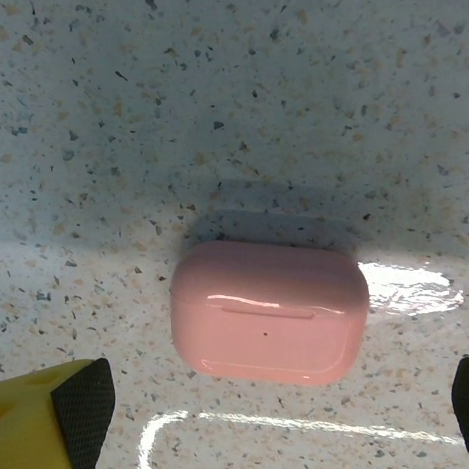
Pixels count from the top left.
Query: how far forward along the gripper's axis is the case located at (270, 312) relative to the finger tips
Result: 2.6 centimeters
